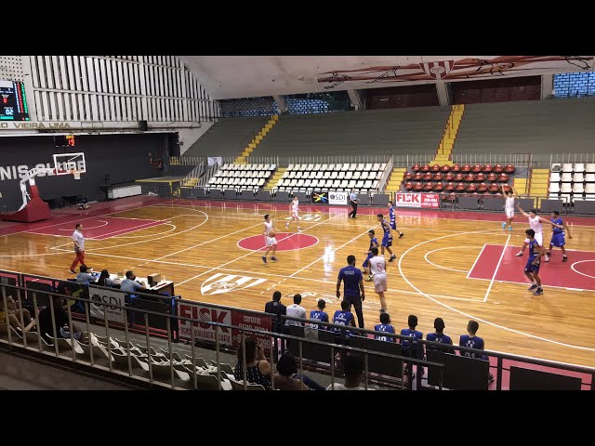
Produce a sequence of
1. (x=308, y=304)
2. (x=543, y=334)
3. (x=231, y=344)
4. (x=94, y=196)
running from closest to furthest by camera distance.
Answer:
(x=231, y=344), (x=543, y=334), (x=308, y=304), (x=94, y=196)

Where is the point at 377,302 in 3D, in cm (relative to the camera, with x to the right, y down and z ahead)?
(192, 190, 1148)

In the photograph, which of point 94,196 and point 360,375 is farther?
point 94,196

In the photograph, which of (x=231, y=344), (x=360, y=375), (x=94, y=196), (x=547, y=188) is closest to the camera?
(x=360, y=375)

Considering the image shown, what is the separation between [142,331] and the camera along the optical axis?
8.87 metres

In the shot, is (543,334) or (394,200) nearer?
(543,334)

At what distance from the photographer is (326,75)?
1231 inches

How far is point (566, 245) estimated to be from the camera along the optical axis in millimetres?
15953

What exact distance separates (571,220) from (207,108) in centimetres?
2820

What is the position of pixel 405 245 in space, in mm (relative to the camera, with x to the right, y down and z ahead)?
(3773, 794, 16766)

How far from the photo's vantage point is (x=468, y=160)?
27484 millimetres

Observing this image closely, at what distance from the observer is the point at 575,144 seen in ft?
85.0

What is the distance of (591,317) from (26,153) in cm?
2707

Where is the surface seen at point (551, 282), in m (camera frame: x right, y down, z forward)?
(6.51, 1.53, 12.31)

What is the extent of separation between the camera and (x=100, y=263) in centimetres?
1532

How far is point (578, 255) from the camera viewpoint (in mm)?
14773

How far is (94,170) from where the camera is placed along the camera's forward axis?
100ft

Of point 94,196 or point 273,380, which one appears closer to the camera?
point 273,380

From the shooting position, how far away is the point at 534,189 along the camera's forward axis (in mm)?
24047

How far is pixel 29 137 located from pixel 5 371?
2305 centimetres

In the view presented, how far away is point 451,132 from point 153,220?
18773 millimetres

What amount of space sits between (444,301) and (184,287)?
6567 mm

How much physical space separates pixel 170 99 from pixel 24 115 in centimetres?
1230
